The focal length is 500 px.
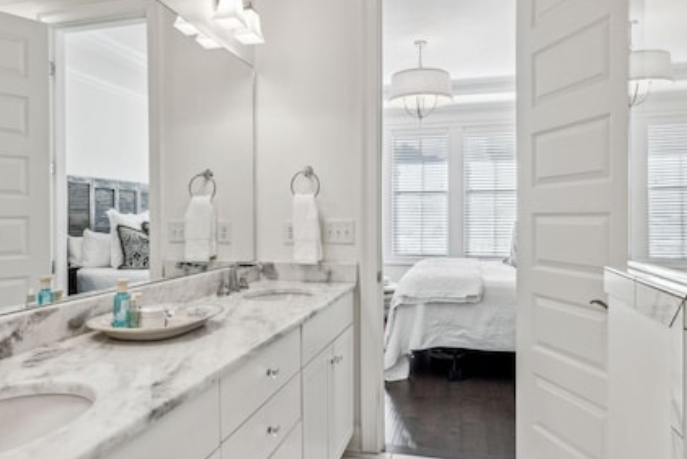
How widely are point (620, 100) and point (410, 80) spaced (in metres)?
2.54

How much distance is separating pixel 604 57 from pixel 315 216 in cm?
137

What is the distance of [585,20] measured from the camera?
186 centimetres

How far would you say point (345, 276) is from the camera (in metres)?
2.48

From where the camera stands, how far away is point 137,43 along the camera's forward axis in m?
1.78

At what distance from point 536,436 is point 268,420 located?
136 centimetres

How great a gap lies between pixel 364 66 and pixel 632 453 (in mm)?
1900

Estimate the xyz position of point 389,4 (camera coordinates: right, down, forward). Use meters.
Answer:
(0.33, -1.64, 3.60)

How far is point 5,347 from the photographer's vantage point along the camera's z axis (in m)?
1.20

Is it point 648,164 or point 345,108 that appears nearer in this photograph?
point 648,164

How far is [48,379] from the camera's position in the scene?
3.30ft

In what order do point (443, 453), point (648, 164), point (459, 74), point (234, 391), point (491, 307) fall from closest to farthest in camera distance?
1. point (234, 391)
2. point (648, 164)
3. point (443, 453)
4. point (491, 307)
5. point (459, 74)

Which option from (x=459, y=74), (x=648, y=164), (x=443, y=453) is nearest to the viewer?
(x=648, y=164)

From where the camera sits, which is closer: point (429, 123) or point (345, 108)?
point (345, 108)

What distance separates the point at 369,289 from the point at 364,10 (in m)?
1.38

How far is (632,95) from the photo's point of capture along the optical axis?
163 cm

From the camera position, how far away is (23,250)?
1279 mm

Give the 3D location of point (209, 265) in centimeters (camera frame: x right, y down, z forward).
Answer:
(-62, 16, 227)

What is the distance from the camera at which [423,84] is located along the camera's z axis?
4085 millimetres

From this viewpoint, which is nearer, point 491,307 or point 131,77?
point 131,77

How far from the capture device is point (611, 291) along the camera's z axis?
1.47m

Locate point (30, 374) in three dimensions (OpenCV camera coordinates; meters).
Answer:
(-0.67, 0.31, 1.05)

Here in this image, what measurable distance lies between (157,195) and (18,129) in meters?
0.71
